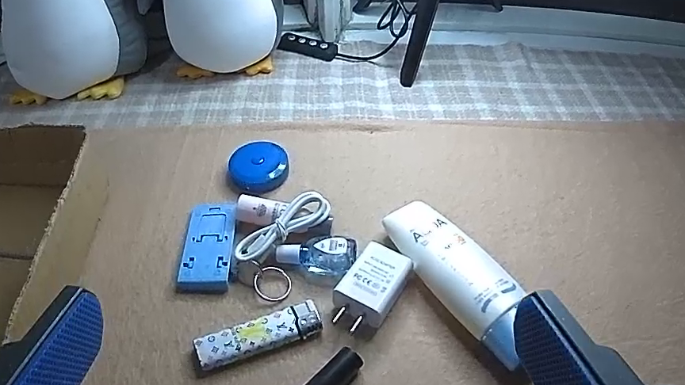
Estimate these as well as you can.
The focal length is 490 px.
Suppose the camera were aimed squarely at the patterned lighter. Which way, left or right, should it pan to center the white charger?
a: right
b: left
a
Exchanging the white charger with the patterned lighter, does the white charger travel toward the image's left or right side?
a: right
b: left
b
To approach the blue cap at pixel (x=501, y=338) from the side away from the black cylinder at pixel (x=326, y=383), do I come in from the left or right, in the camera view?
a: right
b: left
a
